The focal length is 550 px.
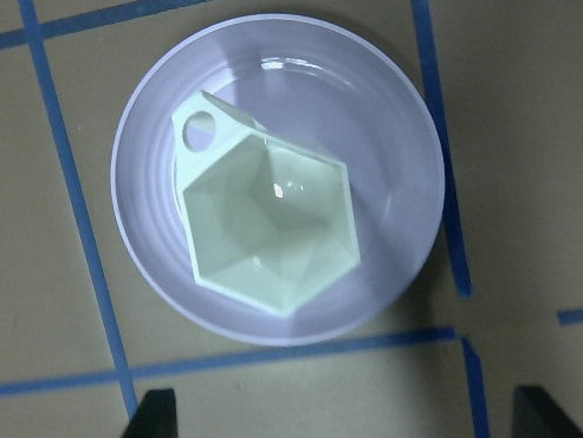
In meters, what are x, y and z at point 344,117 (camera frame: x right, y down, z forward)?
(0.032, -0.061, 0.328)

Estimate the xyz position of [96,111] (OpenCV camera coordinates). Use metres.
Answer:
(-0.125, -0.069, 0.352)

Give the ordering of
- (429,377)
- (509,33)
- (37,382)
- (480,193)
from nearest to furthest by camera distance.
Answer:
(509,33), (480,193), (429,377), (37,382)

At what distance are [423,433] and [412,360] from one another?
0.180 ft

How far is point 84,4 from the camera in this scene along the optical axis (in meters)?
0.336

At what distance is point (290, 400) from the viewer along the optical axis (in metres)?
0.384

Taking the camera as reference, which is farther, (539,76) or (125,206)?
(125,206)

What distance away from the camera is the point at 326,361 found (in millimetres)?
373

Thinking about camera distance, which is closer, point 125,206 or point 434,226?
point 434,226

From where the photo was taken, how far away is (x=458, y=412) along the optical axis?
0.369 meters

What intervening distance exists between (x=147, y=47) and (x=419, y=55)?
0.166m

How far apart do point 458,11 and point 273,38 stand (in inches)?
4.24

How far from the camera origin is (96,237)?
374 mm

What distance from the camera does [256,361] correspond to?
380mm

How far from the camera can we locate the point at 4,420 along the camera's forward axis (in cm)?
41.9

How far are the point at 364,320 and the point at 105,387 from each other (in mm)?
198

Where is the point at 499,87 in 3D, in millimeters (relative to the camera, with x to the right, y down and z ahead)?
(122, -78, 315)

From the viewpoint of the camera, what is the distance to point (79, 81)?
13.71 inches

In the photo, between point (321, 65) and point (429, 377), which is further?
point (429, 377)

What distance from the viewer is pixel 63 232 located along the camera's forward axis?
0.376 metres

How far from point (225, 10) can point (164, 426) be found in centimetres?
25.9

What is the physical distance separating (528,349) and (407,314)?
0.080m

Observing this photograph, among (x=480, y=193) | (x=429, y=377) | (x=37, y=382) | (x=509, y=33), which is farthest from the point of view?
(x=37, y=382)
